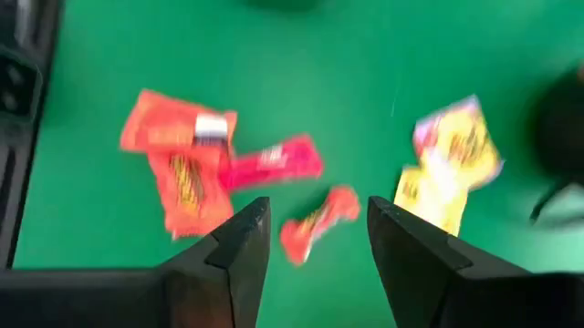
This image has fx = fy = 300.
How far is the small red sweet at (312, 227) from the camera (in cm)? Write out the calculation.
Actual span ≈ 8.2 cm
Edge pixels: (284, 251), (354, 192)
Span in pixels = sqrt((354 - 284)^2 + (251 - 192)^2) = 92 px
Distance = focal length * actual span / span in pixels = 300 * 8.2 / 92 = 26.7 cm
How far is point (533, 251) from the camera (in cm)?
32.1
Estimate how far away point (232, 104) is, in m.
0.259
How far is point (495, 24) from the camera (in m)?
0.324
